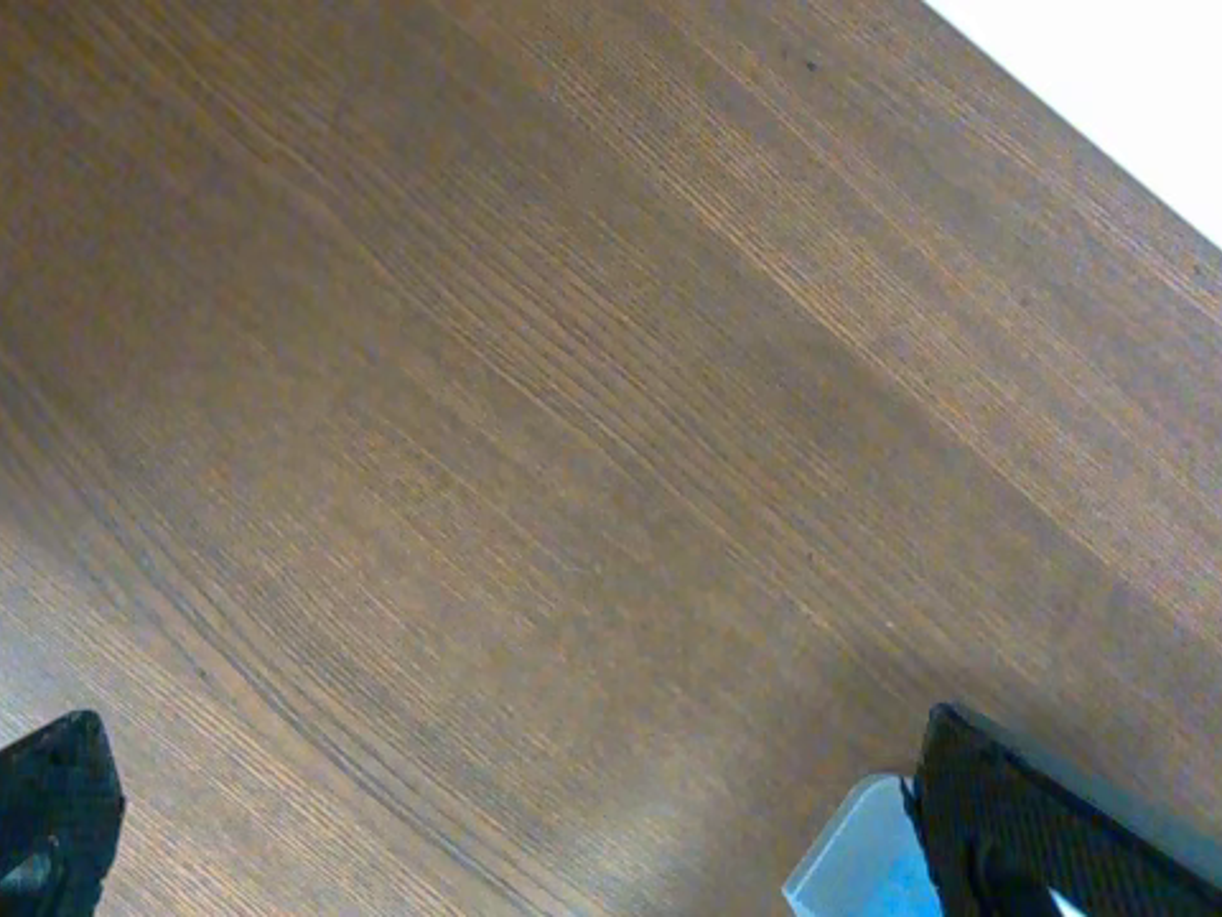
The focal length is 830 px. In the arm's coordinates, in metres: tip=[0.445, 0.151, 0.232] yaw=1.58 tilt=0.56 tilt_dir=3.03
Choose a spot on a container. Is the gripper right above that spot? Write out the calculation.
Container: pixel (854, 854)
Where the gripper would land: (478, 601)
Gap right in the image ≈ 0.153 m
Gap up in the image ≈ -0.100 m
Image right, in the arm's axes = (cos(yaw), sin(yaw)) = (cos(1.58), sin(1.58)) = (-0.009, 1.000)
Image up, in the arm's axes = (-sin(yaw), cos(yaw)) = (-1.000, -0.009)
Move = gap right × image right + gap up × image up = 0.153 × (-0.009, 1.000) + (-0.100) × (-1.000, -0.009) = (0.099, 0.154) m
New position = tip + move = (0.445, 0.151) + (0.099, 0.154) = (0.544, 0.305) m
Length of the move = √(0.099² + 0.154²) = 0.183 m
Lined up (within 0.02 m)? 0.183 ≥ 0.02, so no
